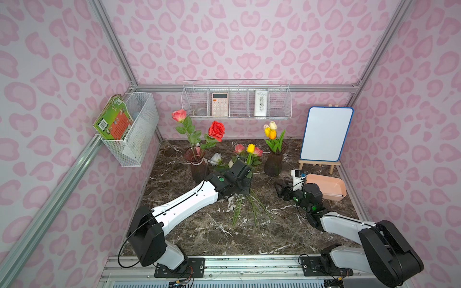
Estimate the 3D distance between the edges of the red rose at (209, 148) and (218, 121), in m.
0.158
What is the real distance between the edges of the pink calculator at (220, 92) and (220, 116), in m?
0.127
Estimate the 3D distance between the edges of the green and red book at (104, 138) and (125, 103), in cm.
18.4
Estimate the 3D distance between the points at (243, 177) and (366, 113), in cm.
80.7
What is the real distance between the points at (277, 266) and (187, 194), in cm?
54.1
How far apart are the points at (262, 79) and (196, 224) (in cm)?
81.7
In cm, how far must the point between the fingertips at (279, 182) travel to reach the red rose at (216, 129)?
40.4
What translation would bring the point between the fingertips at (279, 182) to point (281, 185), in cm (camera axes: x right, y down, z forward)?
-1.0, -0.1, -8.3
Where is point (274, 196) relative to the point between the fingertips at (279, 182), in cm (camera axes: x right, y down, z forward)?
-1.0, 8.8, 7.6
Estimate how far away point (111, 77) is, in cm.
80.2
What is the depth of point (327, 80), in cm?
96.6
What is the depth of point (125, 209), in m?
0.903
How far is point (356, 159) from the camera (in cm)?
104.5
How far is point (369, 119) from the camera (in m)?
0.938
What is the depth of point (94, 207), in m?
0.714
